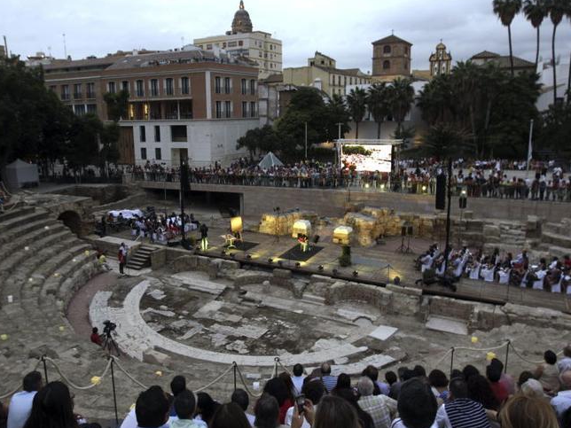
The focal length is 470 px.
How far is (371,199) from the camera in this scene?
31547 mm

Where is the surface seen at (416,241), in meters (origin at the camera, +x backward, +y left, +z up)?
(-26.68, -7.17, -1.51)

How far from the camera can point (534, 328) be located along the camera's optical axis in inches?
594

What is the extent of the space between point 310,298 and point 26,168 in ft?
87.2

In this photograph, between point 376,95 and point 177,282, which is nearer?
point 177,282

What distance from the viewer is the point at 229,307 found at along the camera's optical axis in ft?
61.5

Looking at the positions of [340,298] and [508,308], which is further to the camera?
[340,298]

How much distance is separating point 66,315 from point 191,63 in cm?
3540

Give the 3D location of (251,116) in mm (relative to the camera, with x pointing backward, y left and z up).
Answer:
(-54863, 4004, 11343)

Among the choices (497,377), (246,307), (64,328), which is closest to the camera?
(497,377)

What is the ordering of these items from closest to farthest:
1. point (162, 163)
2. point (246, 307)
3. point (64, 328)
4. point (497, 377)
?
point (497, 377) → point (64, 328) → point (246, 307) → point (162, 163)

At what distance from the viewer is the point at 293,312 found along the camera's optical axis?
18246 millimetres

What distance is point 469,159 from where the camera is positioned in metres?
42.2

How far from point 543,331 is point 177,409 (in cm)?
1345

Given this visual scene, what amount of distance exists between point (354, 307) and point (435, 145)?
33.2ft

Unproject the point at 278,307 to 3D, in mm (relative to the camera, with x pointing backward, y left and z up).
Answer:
(-18645, 277, -3691)

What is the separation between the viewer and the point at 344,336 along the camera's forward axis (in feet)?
53.1

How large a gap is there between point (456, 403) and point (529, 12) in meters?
51.1

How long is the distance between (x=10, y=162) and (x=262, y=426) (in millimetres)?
36912

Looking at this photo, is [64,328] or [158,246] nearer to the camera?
[64,328]

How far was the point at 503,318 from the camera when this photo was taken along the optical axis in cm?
1599

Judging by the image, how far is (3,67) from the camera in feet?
97.0

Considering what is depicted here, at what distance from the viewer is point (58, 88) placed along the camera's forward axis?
176 feet
